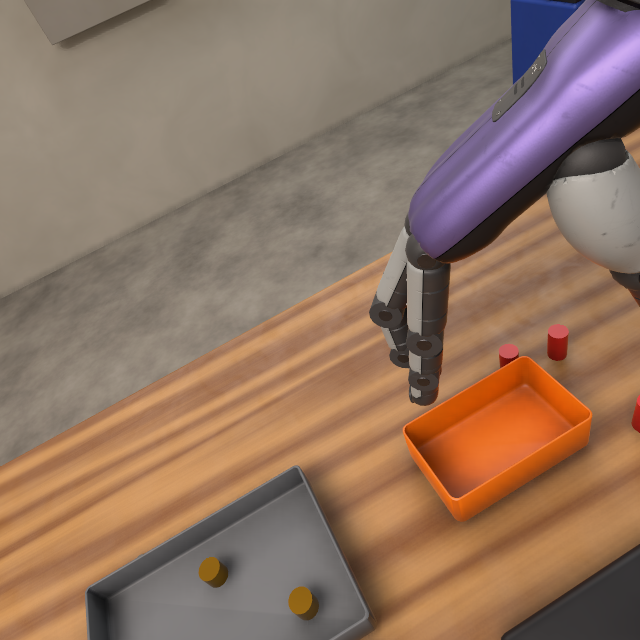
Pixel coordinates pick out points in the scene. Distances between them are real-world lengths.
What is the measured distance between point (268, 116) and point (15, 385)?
6.114 feet

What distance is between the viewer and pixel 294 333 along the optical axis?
0.698 meters

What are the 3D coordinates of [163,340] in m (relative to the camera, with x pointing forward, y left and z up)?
(2.074, 0.652, -0.085)

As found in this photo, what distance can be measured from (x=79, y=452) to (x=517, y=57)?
8.239 ft

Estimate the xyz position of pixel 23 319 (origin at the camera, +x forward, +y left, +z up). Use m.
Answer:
(2.528, 1.506, 0.003)

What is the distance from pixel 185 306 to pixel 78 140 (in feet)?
3.494

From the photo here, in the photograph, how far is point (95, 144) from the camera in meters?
2.510

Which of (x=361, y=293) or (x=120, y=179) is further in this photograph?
(x=120, y=179)

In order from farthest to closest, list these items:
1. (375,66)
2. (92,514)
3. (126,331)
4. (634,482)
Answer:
(375,66) > (126,331) > (92,514) > (634,482)

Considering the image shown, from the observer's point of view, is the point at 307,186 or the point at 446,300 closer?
the point at 446,300

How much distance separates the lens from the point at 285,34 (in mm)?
2577

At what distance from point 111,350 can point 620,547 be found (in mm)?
2067

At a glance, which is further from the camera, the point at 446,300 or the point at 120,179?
the point at 120,179

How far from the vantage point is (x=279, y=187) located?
2.679 metres

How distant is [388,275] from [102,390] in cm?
185.5

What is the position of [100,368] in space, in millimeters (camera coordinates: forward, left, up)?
(2071, 913, -202)

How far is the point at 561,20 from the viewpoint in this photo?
79.12 inches

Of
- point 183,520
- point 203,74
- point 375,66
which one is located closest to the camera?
point 183,520

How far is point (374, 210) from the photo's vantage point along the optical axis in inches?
89.21

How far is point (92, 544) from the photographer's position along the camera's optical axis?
0.561 metres

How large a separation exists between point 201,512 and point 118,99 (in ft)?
8.023

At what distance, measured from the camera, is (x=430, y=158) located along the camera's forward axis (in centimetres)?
242.8

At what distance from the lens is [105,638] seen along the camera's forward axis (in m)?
0.474
